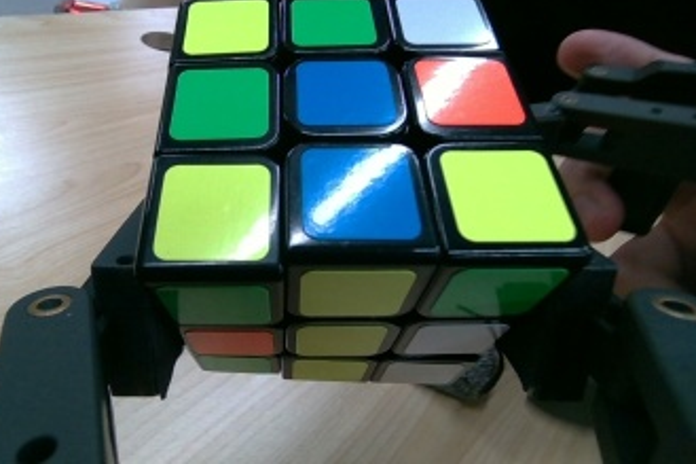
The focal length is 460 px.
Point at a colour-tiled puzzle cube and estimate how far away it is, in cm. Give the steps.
Location: (360, 229)
Endpoints: (149, 189), (561, 189)
Span in the image = 561 - 149 = 412 px
Real span ≈ 6.2 cm
Depth = focal length * real span / span in the image = 460 * 6.2 / 412 = 6.9 cm
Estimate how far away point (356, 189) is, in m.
0.07
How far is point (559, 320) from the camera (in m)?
0.07
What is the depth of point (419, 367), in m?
0.10
